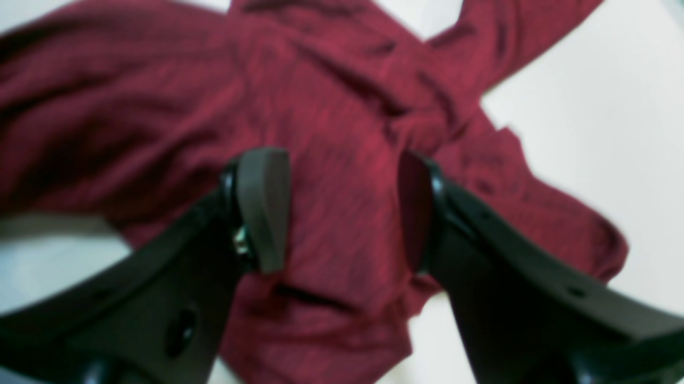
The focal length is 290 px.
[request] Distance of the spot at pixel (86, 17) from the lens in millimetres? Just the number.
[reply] 155
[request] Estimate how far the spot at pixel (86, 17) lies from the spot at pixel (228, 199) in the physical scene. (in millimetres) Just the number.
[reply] 159
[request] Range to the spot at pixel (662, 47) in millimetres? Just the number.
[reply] 253
